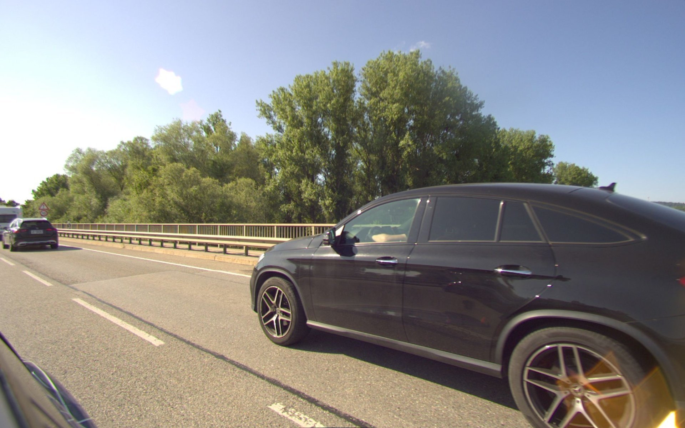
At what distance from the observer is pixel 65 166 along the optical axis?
55492 mm

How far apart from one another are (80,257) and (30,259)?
2.00m

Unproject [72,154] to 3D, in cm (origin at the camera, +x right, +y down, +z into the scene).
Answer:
(-4256, -904, 5727)

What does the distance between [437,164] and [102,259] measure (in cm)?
4847

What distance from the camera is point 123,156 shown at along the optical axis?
53.9 meters

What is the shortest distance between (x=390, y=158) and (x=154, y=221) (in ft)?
134

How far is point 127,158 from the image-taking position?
55.7 m

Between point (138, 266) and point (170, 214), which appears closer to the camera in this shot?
point (138, 266)

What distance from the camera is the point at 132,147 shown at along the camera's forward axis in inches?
2158

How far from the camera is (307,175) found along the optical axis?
68.2 m

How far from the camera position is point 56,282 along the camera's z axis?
9.17m

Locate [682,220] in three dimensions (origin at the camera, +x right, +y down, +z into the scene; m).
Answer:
(1.93, 0.04, 1.99)

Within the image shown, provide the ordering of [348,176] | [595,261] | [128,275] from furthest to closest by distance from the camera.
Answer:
[348,176]
[128,275]
[595,261]

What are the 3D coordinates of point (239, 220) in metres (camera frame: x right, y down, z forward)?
(-7.12, 0.58, 26.00)

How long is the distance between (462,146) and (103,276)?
55.5 metres

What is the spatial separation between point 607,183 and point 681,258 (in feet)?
2.22

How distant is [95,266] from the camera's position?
12123mm

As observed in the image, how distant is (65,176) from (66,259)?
51653mm

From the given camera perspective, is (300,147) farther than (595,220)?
Yes

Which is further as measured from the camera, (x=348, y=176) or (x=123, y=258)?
(x=348, y=176)

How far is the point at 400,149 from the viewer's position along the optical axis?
5061 cm

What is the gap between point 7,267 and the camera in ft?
41.0

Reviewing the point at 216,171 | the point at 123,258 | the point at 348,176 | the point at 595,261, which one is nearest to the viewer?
the point at 595,261
